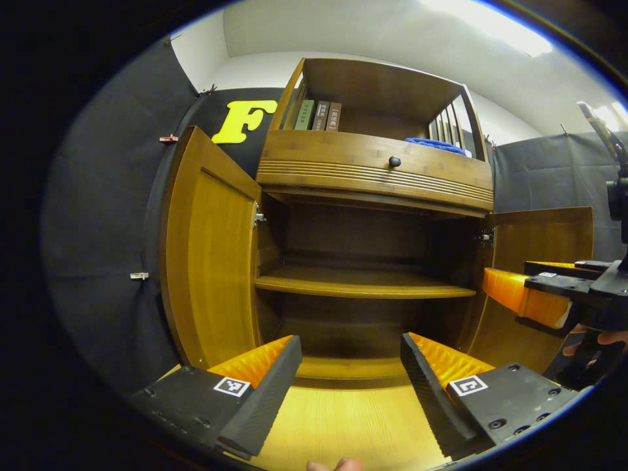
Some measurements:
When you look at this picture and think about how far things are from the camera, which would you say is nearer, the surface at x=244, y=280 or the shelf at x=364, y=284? The surface at x=244, y=280
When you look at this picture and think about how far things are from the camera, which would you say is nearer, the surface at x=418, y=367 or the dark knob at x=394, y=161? The surface at x=418, y=367
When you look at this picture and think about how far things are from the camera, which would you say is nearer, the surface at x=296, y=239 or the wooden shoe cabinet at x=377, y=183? The wooden shoe cabinet at x=377, y=183
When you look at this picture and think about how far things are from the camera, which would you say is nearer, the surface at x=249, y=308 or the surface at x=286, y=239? The surface at x=249, y=308
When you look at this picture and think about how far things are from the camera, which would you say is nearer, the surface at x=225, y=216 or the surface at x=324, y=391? The surface at x=225, y=216
